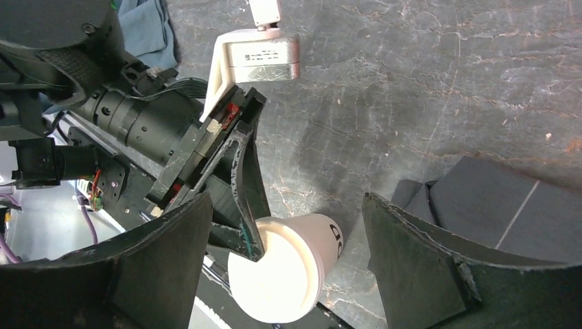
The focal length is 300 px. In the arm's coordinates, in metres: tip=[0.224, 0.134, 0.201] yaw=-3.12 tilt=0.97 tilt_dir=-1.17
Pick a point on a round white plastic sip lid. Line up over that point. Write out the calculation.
Round white plastic sip lid: at (275, 284)
Going straight down, the gripper lands at: (372, 178)
Gap right in the image ≈ -0.054 m
Gap up in the image ≈ -0.083 m
Image right, in the arm's axes = (cos(yaw), sin(yaw)) = (cos(-3.12), sin(-3.12)) = (-1.000, -0.022)
Image up, in the arm's axes = (-sin(yaw), cos(yaw)) = (0.022, -1.000)
Move = gap right × image right + gap up × image up = -0.054 × (-1.000, -0.022) + (-0.083) × (0.022, -1.000) = (0.052, 0.084) m
New position = tip + move = (0.224, 0.134) + (0.052, 0.084) = (0.276, 0.218) m
Length of the move = √(0.052² + 0.084²) = 0.099 m
Lined up already (within 0.02 m)? 0.099 ≥ 0.02, so no
